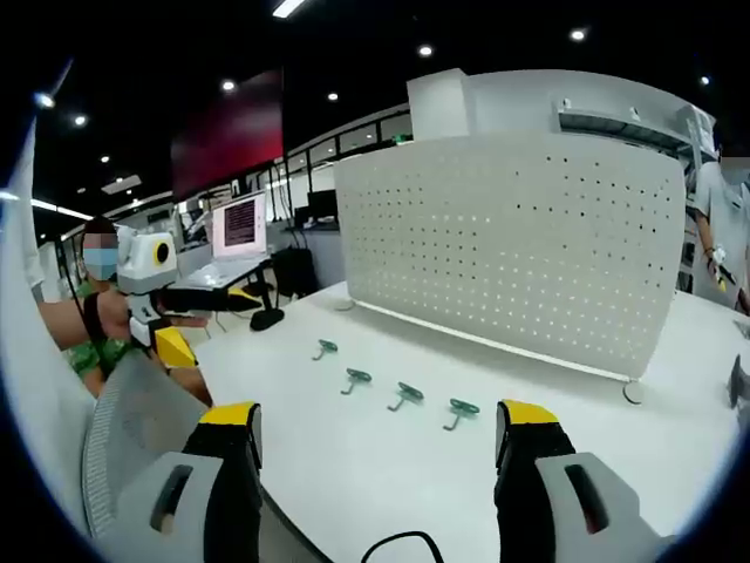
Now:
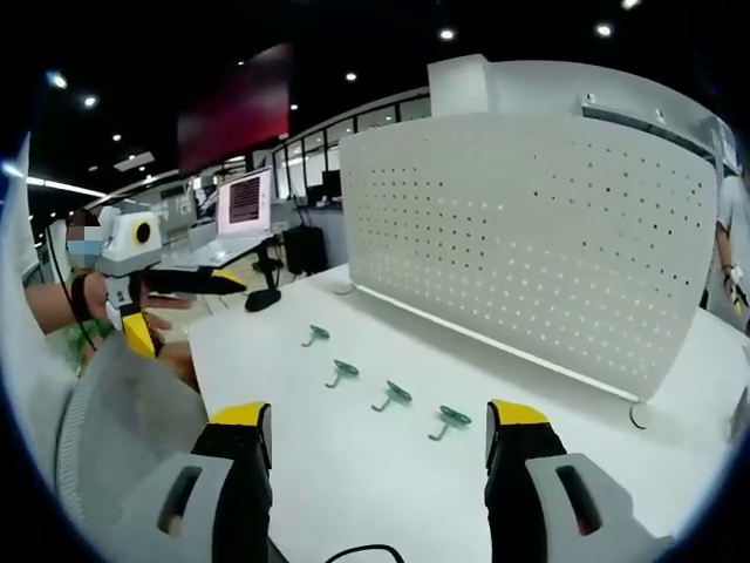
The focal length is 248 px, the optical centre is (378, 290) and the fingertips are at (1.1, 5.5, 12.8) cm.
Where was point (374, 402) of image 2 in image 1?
[389, 403]
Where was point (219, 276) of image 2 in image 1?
[235, 294]
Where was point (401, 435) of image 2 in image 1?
[415, 431]
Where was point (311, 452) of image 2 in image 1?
[334, 453]
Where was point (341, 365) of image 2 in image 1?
[354, 373]
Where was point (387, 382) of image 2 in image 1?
[399, 384]
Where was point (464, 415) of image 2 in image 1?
[472, 405]
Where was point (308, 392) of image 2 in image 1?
[324, 399]
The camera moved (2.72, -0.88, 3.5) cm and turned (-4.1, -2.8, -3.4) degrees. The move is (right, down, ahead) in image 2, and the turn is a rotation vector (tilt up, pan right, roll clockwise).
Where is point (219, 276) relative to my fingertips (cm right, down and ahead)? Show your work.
Same point in image 1: (235, 294)
Lens distortion: too large to triangulate
Estimated depth: about 25.2 cm
Right of the camera: about -19.0 cm
Down from the camera: about -1.7 cm
From the fingertips = (right, down, depth) - fingertips = (-19.0, -1.7, 25.2) - (1.1, 5.5, 12.8) = (-20.1, -7.2, 12.4) cm
Between the fingers? no
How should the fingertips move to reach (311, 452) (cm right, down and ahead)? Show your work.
Same point in image 1: (334, 453)
Lens distortion: too large to triangulate
Estimated depth: about 23.3 cm
Right of the camera: about -7.8 cm
Down from the camera: about 18.6 cm
From the fingertips = (right, down, depth) - fingertips = (-7.8, 18.6, 23.3) - (1.1, 5.5, 12.8) = (-8.9, 13.1, 10.5) cm
Between the fingers? no
